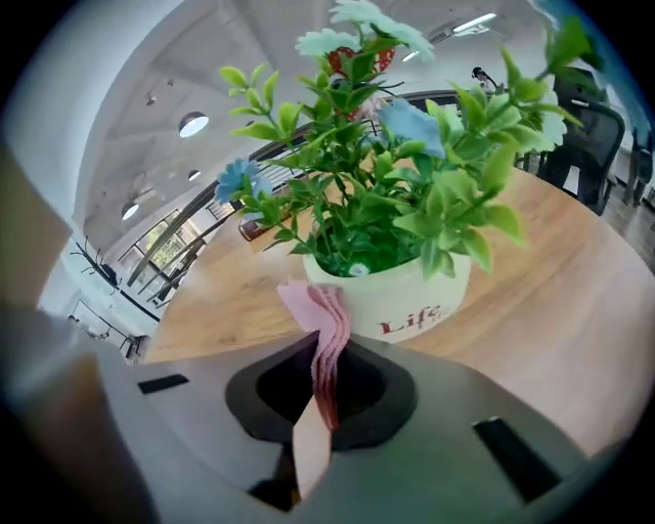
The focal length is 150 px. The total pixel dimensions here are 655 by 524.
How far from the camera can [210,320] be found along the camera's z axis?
215 mm

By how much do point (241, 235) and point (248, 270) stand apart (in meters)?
0.227

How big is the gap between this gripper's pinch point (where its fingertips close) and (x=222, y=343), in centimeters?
16.5

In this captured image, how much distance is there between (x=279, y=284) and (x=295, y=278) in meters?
0.025

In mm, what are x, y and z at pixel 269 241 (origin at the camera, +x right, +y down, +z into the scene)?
(-130, -37, 329)

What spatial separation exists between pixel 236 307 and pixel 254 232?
20.0 centimetres

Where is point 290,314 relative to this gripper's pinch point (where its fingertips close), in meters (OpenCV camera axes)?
(-0.037, 0.013, 0.063)

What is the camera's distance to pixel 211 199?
0.800 metres

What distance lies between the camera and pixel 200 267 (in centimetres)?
41.7

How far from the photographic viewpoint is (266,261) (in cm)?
27.2

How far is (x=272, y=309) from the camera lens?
185 mm

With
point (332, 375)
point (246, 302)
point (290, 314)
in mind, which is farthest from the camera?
point (246, 302)

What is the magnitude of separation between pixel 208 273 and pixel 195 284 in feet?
0.164

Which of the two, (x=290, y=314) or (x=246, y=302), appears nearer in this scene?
(x=290, y=314)

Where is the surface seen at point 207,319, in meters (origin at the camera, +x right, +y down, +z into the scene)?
(-0.212, 0.109, 0.220)

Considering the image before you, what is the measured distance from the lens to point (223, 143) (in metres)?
3.831

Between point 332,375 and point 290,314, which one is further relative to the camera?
point 290,314

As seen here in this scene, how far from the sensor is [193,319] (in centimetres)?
23.6

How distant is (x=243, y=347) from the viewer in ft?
0.518

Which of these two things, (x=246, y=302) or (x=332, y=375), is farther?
(x=246, y=302)

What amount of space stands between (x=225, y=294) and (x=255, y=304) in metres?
0.097

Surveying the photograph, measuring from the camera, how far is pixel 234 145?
4.098 m

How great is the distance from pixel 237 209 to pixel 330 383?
3.414ft

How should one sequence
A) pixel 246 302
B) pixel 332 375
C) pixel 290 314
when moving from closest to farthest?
pixel 332 375
pixel 290 314
pixel 246 302

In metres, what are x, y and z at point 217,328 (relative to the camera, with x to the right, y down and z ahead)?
(-0.171, 0.108, 0.197)
